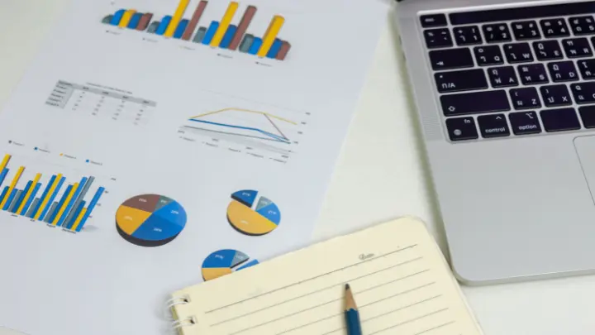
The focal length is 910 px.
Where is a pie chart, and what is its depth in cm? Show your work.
Position in the image: (150, 220)
Endpoints: (116, 221), (185, 218)
Size in pixels = √((185 − 116)² + (221 − 218)²) = 69 px
Physical size ≈ 4.2 cm
Depth = focal length × physical size / size in pixels = 910 × 4.2 / 69 = 55.4 cm
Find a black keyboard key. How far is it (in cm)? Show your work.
Position in the image: (474, 102)
Endpoints: (442, 105), (507, 100)
Size in pixels = √((507 − 442)² + (105 − 100)²) = 65 px
Physical size ≈ 4.1 cm
Depth = focal length × physical size / size in pixels = 910 × 4.1 / 65 = 57.4 cm
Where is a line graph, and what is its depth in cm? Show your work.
Position in the image: (244, 126)
Endpoints: (179, 117), (303, 135)
Size in pixels = √((303 − 179)² + (135 − 117)²) = 125 px
Physical size ≈ 8.0 cm
Depth = focal length × physical size / size in pixels = 910 × 8.0 / 125 = 58.2 cm
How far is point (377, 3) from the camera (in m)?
0.64
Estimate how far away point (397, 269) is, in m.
0.52
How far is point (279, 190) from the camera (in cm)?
55.7
